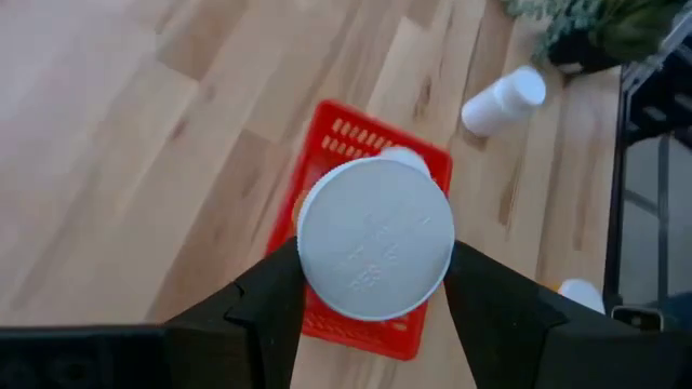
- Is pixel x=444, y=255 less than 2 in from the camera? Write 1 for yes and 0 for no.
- 0
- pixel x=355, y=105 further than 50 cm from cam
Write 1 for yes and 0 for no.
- 0
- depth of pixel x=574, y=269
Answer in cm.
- 36.9 cm
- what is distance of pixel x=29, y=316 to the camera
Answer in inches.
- 8.2 in
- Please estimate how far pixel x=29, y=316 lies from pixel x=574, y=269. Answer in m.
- 0.460 m
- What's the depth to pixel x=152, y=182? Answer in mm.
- 247 mm
